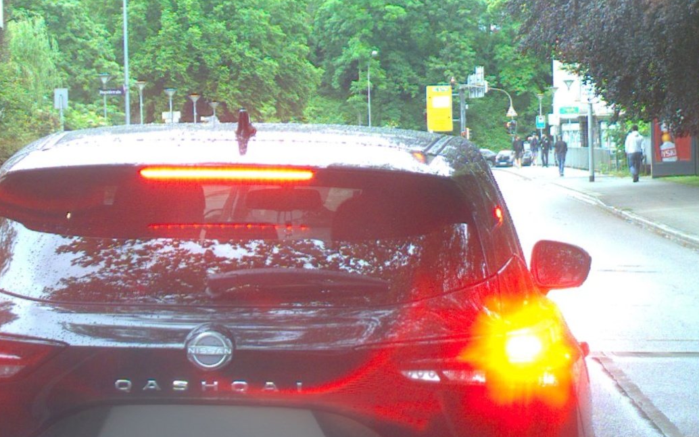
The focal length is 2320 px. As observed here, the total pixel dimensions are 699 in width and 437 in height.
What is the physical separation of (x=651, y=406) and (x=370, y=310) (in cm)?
942

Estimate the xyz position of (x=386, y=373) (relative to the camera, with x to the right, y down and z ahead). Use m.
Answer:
(0.08, 0.34, 5.10)

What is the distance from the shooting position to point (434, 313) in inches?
208

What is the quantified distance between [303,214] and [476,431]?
0.61 meters

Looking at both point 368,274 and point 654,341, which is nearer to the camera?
point 368,274

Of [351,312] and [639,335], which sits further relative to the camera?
[639,335]

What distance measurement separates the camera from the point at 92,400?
5149 millimetres

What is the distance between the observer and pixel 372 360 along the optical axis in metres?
5.13

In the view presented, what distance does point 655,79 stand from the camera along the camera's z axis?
62.2 m

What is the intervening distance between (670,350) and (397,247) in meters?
13.0

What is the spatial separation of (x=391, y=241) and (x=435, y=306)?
0.63ft

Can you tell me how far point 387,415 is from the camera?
509 cm

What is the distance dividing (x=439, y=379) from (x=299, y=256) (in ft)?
1.39

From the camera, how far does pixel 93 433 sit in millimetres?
5173

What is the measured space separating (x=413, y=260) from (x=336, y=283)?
0.26 meters

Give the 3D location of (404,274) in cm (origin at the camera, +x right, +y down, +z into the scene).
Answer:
(12, 12, 514)

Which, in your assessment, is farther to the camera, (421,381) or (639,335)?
(639,335)

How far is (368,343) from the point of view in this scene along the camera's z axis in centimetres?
513

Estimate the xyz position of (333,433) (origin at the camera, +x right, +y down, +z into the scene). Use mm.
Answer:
(-35, 472, 5136)

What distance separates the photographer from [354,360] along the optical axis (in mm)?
5127

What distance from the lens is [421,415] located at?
16.7ft
